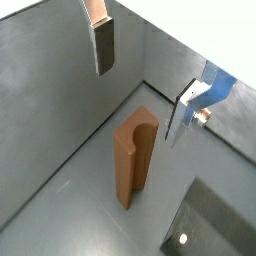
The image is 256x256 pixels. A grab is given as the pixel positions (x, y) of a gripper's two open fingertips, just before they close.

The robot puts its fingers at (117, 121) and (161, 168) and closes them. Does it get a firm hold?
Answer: Yes

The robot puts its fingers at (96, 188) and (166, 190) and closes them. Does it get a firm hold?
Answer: No

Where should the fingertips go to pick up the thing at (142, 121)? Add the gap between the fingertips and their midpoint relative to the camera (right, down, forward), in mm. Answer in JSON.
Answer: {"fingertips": [[101, 153], [166, 143]], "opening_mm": 84, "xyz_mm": [12, 18, 196]}

